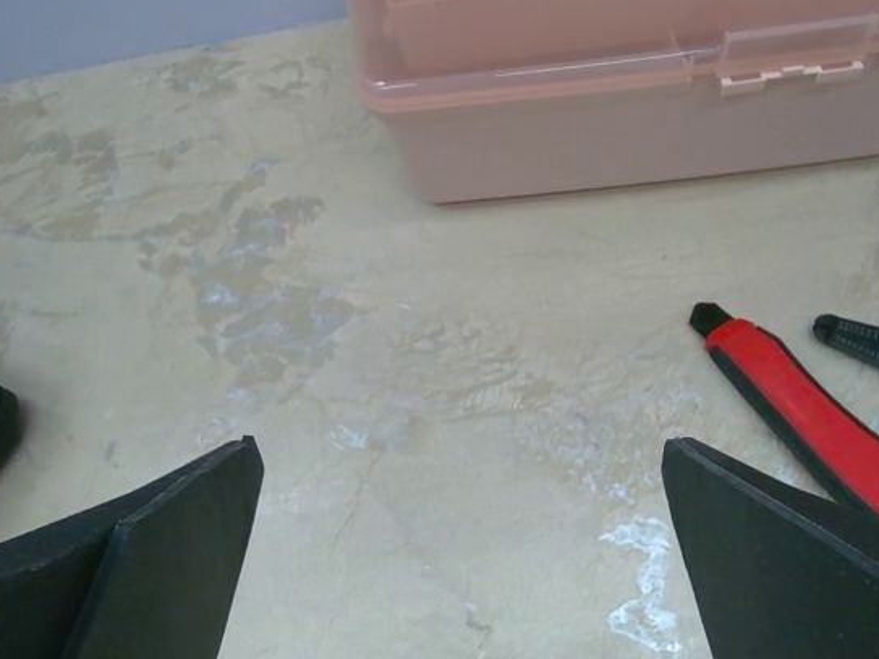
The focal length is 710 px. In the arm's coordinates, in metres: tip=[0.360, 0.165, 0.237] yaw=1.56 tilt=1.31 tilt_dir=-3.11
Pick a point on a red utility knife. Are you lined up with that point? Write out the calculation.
Red utility knife: pixel (866, 473)
Going straight down, the gripper lands at: (535, 607)
Offset right in the image ~ 0.157 m
Offset up in the image ~ 0.049 m
Image right, in the arm's axes = (cos(yaw), sin(yaw)) = (cos(1.56), sin(1.56)) = (0.011, 1.000)
Image up, in the arm's axes = (-sin(yaw), cos(yaw)) = (-1.000, 0.011)
Move = offset right * image right + offset up * image up = 0.157 * (0.011, 1.000) + 0.049 * (-1.000, 0.011) = (-0.047, 0.158) m
Target = tip + move = (0.360, 0.165) + (-0.047, 0.158) = (0.313, 0.323) m
Length of the move = sqrt((-0.047)**2 + 0.158**2) = 0.165 m
Lined up (within 0.02 m)? 0.165 >= 0.02, so no
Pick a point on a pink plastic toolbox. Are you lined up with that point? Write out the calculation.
Pink plastic toolbox: pixel (624, 31)
Going straight down, the gripper lands at: (535, 607)
Offset right in the image ~ 0.066 m
Offset up in the image ~ 0.236 m
Image right, in the arm's axes = (cos(yaw), sin(yaw)) = (cos(1.56), sin(1.56)) = (0.011, 1.000)
Image up, in the arm's axes = (-sin(yaw), cos(yaw)) = (-1.000, 0.011)
Move = offset right * image right + offset up * image up = 0.066 * (0.011, 1.000) + 0.236 * (-1.000, 0.011) = (-0.235, 0.069) m
Target = tip + move = (0.360, 0.165) + (-0.235, 0.069) = (0.125, 0.234) m
Length of the move = sqrt((-0.235)**2 + 0.069**2) = 0.245 m
Lined up (within 0.02 m)? 0.245 >= 0.02, so no
